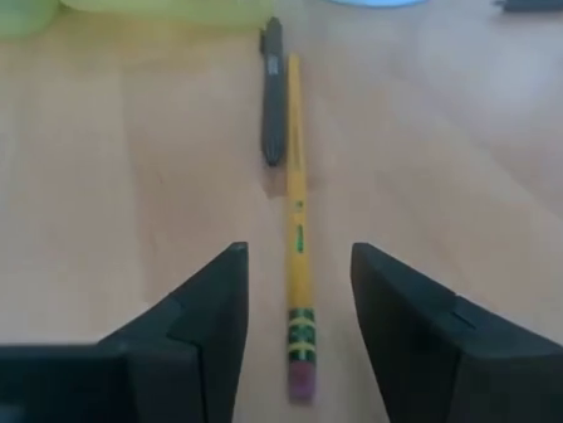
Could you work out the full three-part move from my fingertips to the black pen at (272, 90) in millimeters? left: 9 mm, up: 33 mm, forward: 112 mm
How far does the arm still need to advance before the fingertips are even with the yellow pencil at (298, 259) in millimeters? 19 mm
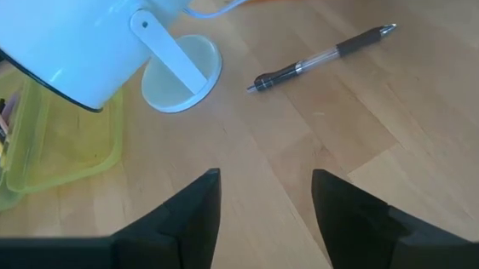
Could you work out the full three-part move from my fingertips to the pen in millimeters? right: 68 mm, up: 37 mm, forward: 177 mm
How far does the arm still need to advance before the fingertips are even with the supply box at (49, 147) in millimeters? 242 mm
